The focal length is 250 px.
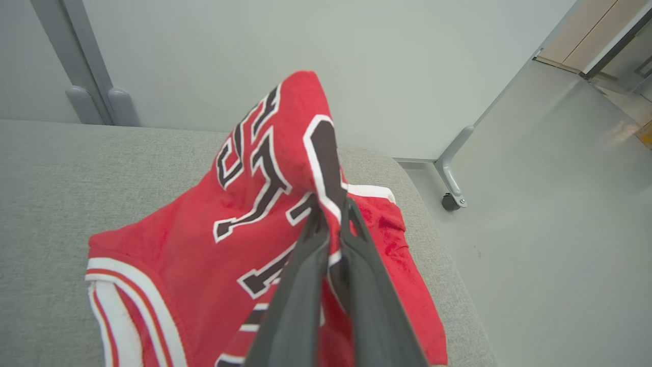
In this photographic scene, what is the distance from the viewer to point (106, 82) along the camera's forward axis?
1.595 feet

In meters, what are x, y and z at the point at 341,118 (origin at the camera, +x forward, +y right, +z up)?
(0.662, 0.043, 0.172)

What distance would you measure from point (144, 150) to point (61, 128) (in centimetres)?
9.7

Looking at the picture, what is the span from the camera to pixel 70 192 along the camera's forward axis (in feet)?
0.723

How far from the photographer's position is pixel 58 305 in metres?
0.169

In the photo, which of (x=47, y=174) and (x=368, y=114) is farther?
(x=368, y=114)

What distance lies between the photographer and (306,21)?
18.59 inches

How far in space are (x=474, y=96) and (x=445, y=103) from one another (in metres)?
0.084

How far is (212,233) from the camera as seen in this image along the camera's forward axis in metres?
0.128

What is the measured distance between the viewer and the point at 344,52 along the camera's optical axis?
531mm

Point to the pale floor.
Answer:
(549, 230)

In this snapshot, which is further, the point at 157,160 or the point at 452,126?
the point at 452,126

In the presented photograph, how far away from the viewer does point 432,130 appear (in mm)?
758

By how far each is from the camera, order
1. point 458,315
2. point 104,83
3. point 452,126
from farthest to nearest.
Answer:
point 452,126 > point 104,83 > point 458,315

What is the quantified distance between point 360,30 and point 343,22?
0.039 metres

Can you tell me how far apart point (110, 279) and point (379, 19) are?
55.7 cm

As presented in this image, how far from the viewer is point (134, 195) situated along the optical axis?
0.776 feet

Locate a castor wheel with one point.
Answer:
(449, 202)

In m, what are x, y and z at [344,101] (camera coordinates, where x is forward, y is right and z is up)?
(0.624, 0.047, 0.202)
